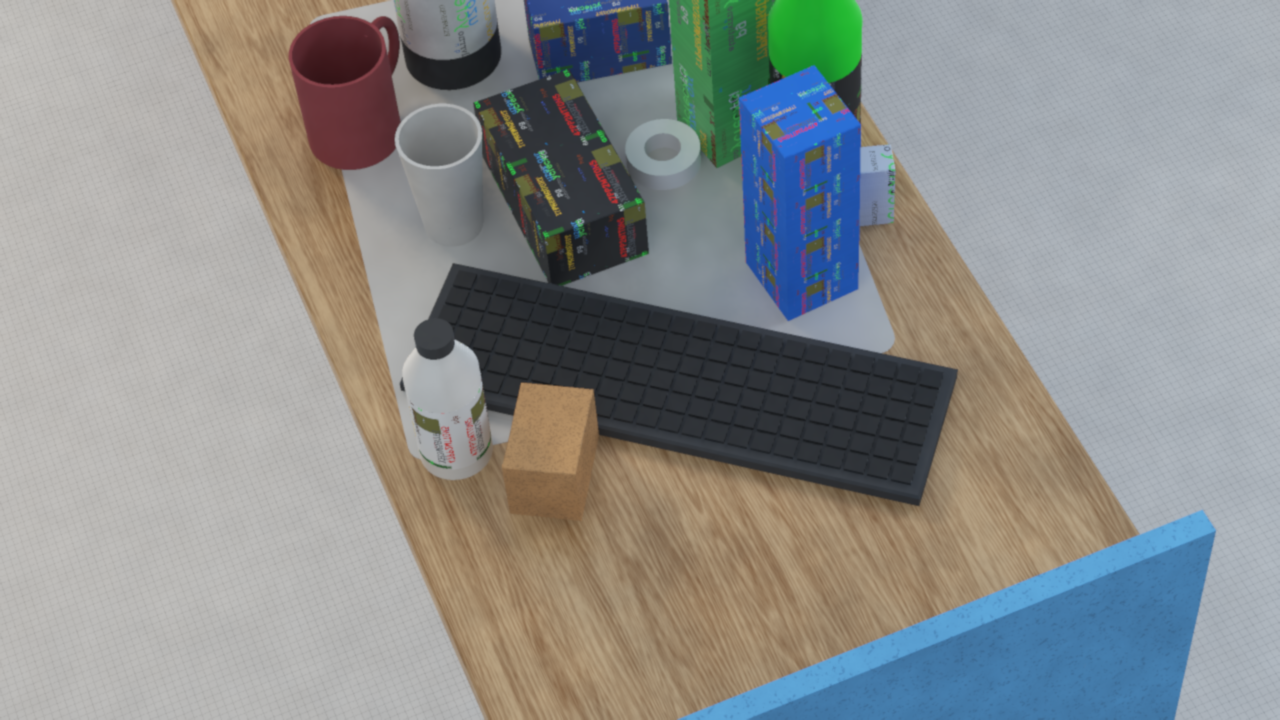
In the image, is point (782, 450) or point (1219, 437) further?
point (1219, 437)

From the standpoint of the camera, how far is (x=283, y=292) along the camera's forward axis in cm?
325.5

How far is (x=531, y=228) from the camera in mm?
2186

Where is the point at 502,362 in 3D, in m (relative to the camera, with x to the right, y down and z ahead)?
(-0.112, 0.002, 2.135)

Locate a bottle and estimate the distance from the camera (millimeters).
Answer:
(447, 403), 2007 millimeters

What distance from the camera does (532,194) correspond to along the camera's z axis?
2.17 metres

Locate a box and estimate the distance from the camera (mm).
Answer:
[562, 178], 2180 mm

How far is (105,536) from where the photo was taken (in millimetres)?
3053

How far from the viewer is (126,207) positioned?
3.35 metres

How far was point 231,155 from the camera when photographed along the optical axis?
11.140ft

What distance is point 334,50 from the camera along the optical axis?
228.3 cm

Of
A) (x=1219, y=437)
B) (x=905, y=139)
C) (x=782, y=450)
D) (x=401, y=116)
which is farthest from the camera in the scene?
(x=905, y=139)

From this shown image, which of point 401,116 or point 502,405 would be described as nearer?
point 502,405

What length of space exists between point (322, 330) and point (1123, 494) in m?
1.17

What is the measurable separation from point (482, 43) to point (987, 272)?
107.5 cm

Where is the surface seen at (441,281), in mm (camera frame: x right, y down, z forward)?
(-168, -66, 2211)

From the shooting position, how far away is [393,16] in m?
2.40

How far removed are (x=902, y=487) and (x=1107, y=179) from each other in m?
1.34

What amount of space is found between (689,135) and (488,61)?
204 mm
